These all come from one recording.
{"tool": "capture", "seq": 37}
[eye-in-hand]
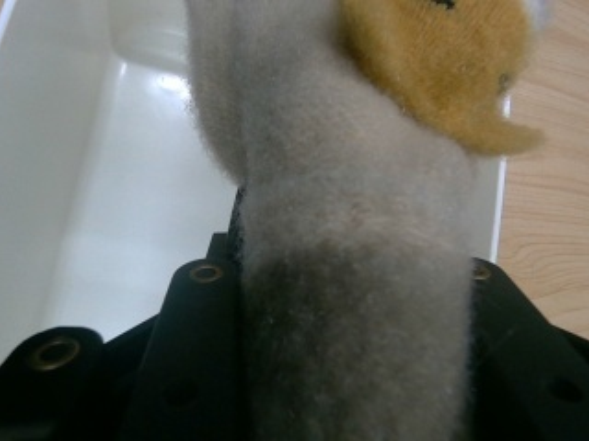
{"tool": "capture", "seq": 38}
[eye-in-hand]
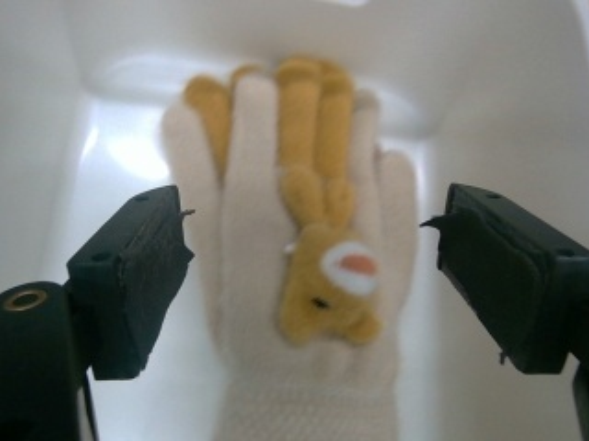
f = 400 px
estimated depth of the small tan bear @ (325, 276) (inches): 6.3
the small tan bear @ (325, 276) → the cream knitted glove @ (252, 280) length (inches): 1.2
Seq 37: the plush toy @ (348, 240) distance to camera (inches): 2.7
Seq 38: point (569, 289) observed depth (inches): 2.8
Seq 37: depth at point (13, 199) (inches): 6.3
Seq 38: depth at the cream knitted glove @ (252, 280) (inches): 6.6
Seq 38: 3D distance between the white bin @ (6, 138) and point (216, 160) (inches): 3.2
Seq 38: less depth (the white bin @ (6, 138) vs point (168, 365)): white bin @ (6, 138)
